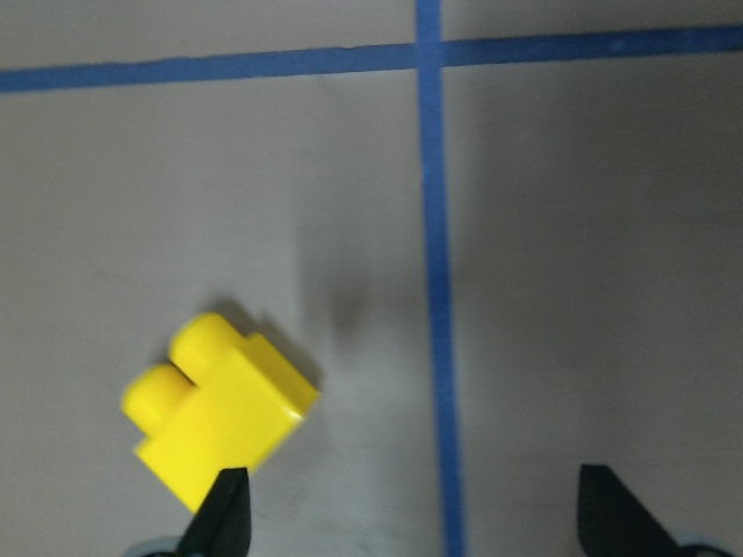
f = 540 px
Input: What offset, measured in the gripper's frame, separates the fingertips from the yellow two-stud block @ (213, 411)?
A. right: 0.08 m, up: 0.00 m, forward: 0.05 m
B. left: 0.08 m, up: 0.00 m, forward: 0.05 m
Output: B.
